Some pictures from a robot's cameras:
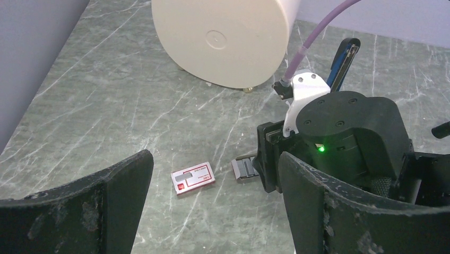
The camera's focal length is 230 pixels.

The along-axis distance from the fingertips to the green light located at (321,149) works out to 0.8 inches.
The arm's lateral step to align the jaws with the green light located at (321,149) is 3.2 inches right.
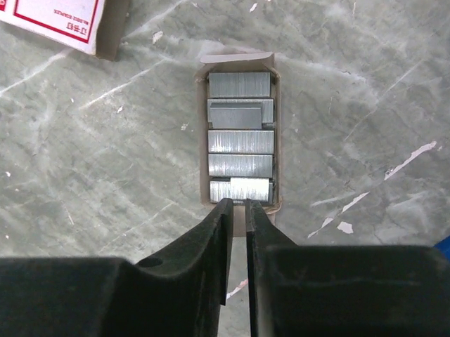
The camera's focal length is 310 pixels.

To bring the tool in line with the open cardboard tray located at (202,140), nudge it left.
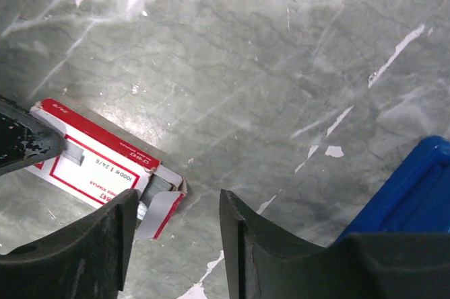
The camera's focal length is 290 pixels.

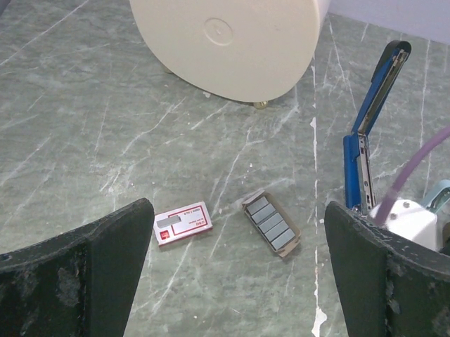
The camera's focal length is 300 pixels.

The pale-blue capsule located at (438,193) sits 15.2 inches from the gripper's fingertips.
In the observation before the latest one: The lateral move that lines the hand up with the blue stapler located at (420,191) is 4.4 inches right.
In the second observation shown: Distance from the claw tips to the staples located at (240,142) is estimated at 1.3 inches.
